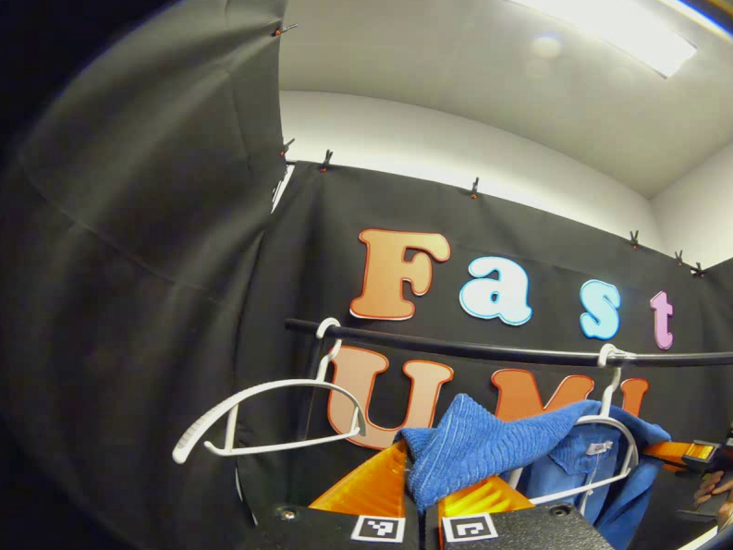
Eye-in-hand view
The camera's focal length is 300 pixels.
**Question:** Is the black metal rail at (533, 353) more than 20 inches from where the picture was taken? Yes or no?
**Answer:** no

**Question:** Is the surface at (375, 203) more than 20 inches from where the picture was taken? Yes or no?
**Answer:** yes

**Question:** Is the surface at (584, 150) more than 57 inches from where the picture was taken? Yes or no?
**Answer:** yes

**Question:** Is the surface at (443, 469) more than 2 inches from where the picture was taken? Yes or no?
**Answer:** yes

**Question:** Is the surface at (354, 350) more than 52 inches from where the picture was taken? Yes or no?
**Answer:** no

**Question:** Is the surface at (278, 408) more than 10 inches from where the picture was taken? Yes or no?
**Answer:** yes

